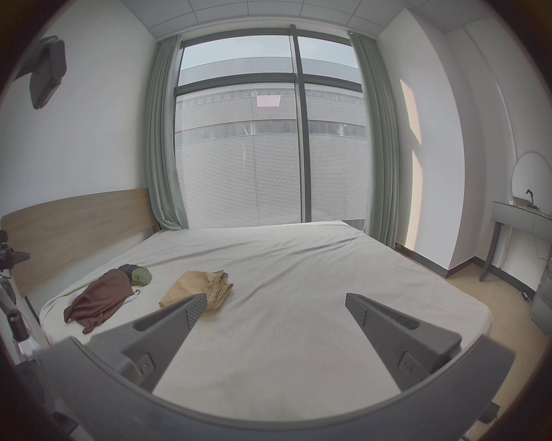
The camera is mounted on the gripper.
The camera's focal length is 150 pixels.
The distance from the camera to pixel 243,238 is 113 cm.
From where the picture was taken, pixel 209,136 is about 138 cm away.
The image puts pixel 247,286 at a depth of 57 cm.
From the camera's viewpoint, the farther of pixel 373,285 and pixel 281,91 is pixel 281,91.
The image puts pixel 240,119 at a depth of 137 cm.
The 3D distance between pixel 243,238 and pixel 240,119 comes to 124 cm.
